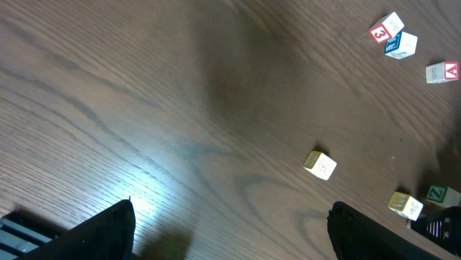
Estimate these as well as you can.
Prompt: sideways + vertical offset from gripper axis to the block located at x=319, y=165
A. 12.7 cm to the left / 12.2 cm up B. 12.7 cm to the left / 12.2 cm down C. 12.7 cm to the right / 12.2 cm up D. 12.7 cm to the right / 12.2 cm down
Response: D

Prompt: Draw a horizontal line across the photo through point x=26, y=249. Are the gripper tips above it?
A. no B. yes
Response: B

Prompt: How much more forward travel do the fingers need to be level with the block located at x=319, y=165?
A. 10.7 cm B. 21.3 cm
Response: B

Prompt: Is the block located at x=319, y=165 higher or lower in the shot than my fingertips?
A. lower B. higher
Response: B

